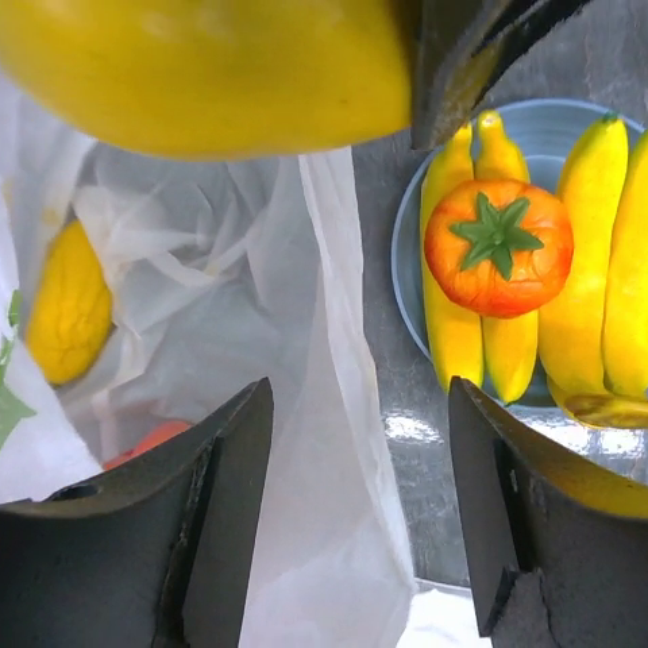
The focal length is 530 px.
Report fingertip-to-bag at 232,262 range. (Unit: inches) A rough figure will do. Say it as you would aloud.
Nine inches

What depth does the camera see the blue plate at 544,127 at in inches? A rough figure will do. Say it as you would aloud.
Fourteen inches

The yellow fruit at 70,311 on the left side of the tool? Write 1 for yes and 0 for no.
1

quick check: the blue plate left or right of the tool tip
Right

